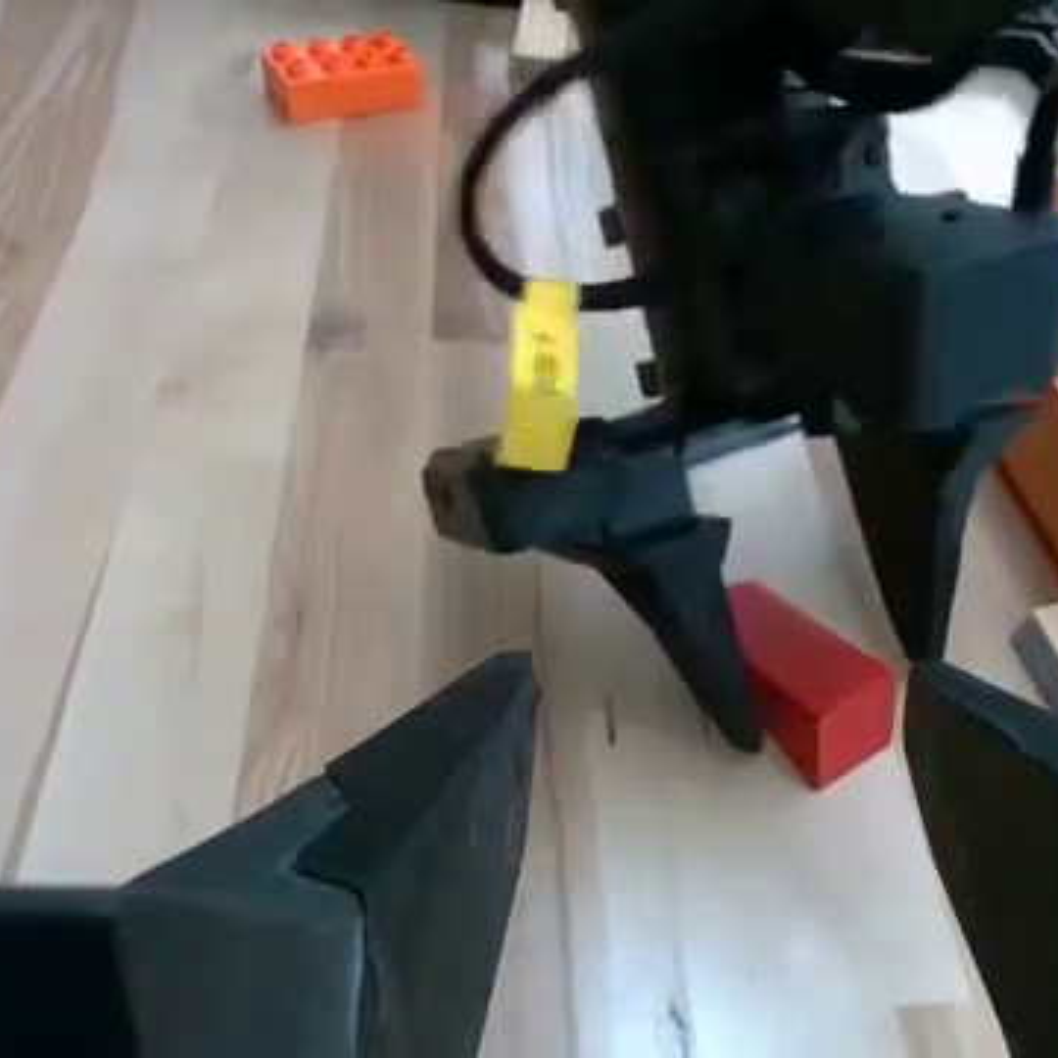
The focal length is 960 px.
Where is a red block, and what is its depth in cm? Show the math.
Location: (806, 686)
Edge pixels: (739, 583), (871, 756)
Span in pixels = √((871 - 739)² + (756 - 583)²) = 218 px
Actual span ≈ 6.0 cm
Depth = focal length × actual span / span in pixels = 960 × 6.0 / 218 = 26.4 cm
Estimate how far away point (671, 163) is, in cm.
20.9
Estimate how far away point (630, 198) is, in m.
0.222
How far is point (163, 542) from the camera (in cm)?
27.3
